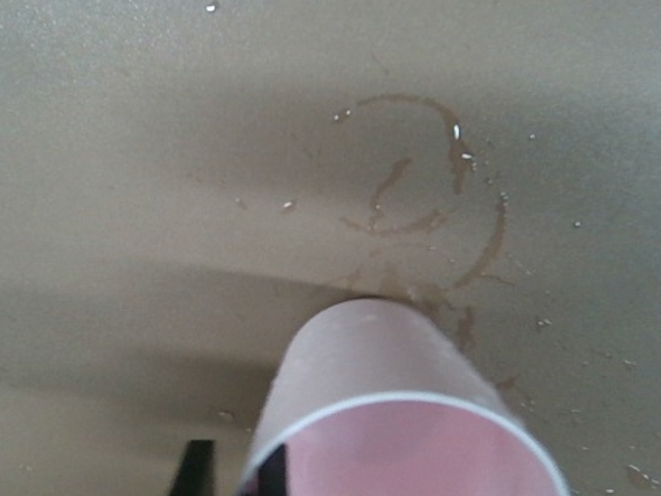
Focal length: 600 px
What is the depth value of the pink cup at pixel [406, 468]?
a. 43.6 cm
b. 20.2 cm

b

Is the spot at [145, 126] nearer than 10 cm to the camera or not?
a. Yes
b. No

b

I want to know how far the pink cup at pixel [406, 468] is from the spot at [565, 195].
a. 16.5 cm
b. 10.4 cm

b

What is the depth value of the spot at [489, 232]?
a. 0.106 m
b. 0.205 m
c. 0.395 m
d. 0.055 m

b

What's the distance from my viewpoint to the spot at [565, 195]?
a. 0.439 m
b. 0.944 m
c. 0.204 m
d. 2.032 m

c

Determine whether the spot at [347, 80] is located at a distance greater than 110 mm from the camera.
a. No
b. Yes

b

